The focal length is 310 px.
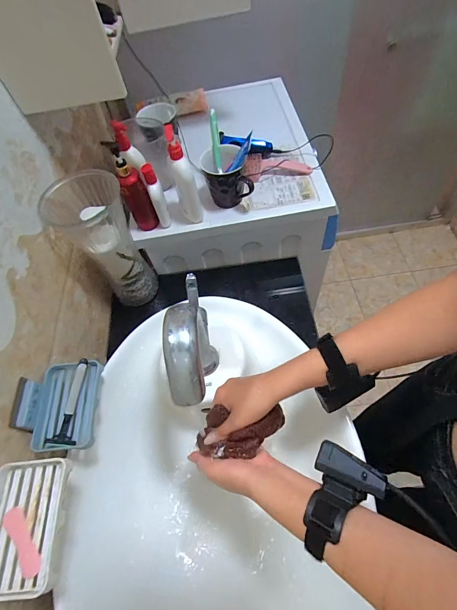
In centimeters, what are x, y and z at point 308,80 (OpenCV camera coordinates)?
(27.7, -78.1, 108.7)

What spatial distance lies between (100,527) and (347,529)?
36.6 cm

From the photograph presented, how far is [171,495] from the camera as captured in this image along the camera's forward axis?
53.0 centimetres

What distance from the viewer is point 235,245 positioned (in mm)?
757

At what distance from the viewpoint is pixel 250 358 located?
20.79 inches

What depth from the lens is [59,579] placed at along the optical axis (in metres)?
0.40

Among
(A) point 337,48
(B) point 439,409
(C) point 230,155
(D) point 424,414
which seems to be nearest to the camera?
(B) point 439,409

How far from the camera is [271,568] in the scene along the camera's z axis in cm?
46.7

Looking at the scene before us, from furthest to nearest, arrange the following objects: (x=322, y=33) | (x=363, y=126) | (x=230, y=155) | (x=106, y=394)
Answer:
1. (x=363, y=126)
2. (x=322, y=33)
3. (x=230, y=155)
4. (x=106, y=394)

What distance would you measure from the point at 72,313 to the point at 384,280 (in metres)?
1.40

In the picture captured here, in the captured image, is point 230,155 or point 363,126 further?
point 363,126

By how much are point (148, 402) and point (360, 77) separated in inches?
50.81

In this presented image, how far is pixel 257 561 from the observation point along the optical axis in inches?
18.70

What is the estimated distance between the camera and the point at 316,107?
4.087 feet

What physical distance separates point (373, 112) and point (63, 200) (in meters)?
1.26

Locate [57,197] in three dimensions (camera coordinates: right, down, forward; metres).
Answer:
(-0.322, -0.203, 0.590)

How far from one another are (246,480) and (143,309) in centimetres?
49.1

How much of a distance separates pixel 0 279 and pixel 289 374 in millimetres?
404

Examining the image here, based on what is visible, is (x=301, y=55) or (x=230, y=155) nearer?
(x=230, y=155)

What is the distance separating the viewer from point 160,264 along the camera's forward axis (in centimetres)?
76.4

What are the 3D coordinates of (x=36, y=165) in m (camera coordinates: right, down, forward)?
(-0.334, -0.243, 0.544)

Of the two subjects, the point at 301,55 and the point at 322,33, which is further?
the point at 301,55

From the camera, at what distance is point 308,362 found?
1.201ft
